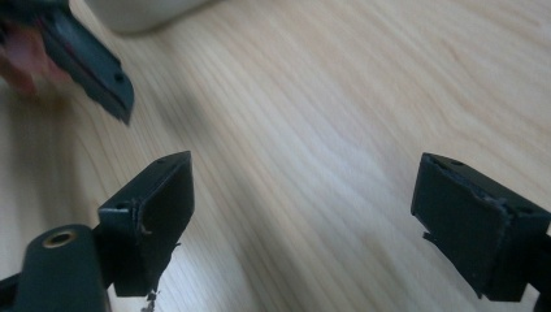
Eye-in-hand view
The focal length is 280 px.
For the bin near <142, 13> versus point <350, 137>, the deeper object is the bin near <142, 13>.
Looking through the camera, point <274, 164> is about 5.7 in away.
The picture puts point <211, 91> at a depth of 6.8 in.
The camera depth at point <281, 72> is 6.9 in.
